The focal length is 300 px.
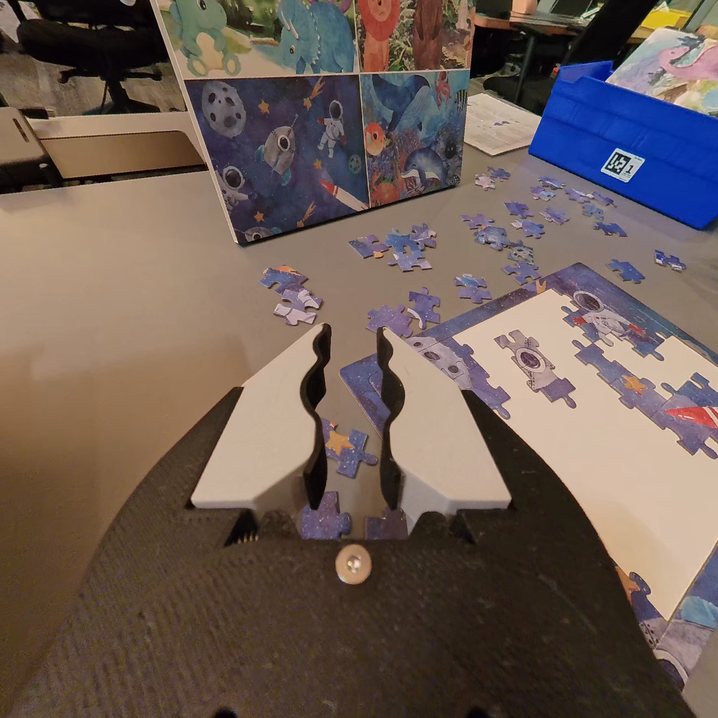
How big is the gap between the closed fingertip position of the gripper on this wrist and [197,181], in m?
0.304

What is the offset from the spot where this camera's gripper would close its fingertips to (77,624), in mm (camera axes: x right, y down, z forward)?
(-43, 55, -107)

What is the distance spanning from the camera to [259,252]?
0.885 feet

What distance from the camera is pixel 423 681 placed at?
39 mm

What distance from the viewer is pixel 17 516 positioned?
140mm

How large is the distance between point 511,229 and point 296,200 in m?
0.245

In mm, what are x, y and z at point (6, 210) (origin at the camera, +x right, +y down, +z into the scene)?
(-304, -128, 260)

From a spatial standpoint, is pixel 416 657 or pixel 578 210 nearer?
pixel 416 657

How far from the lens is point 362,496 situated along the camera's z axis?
0.163 metres

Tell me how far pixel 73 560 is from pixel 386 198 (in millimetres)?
373

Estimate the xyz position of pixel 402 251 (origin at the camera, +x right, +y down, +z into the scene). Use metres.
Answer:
(0.043, -0.105, 0.296)

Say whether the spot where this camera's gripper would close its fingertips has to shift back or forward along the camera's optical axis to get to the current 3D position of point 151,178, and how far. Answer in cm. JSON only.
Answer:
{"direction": "forward", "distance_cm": 16.6}

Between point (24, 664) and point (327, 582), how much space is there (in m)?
0.160

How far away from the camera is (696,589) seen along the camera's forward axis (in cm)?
15.6

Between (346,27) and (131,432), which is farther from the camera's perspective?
(346,27)

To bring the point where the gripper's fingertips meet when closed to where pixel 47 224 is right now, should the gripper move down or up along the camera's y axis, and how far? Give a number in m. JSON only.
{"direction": "up", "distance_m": 0.100}

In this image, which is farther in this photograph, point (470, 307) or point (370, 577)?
point (470, 307)

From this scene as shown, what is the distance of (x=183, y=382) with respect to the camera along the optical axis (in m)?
0.189

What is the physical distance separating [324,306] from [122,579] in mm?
208

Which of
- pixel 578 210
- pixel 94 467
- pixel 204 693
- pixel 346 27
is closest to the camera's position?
pixel 204 693

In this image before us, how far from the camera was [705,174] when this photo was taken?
1.227ft

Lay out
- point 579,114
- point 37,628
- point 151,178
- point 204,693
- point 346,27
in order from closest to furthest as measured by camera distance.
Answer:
1. point 204,693
2. point 37,628
3. point 346,27
4. point 151,178
5. point 579,114

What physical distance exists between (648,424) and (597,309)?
11.6 cm

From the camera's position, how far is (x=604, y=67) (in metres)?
0.500

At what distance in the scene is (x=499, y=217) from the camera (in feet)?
1.189

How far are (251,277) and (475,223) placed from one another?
0.258 metres

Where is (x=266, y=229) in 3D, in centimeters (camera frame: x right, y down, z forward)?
(-8.4, -11.8, 27.5)
